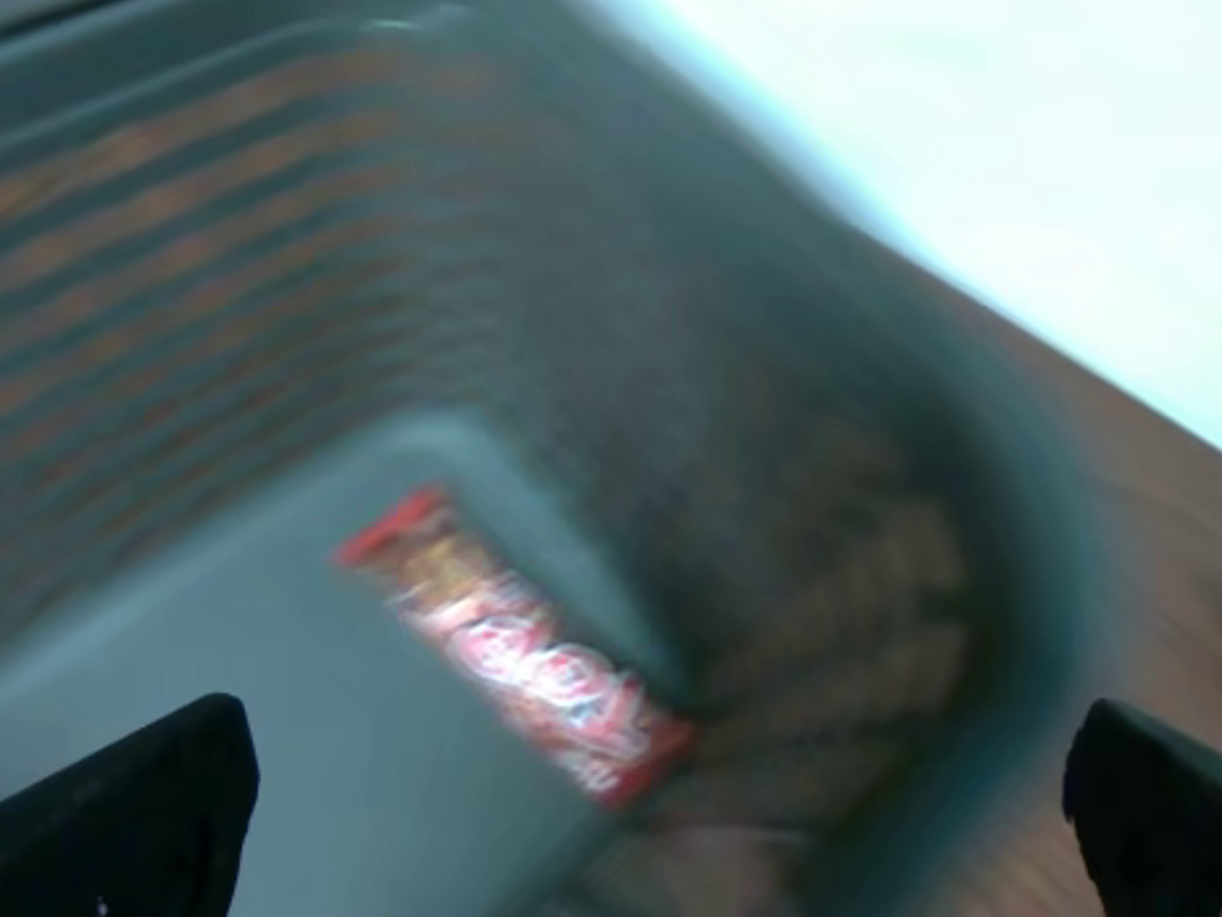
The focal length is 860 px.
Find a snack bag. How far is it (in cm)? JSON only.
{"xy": [572, 702], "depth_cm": 40.9}
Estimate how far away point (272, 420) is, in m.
0.391
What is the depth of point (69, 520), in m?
0.343
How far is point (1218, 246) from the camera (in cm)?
47.0
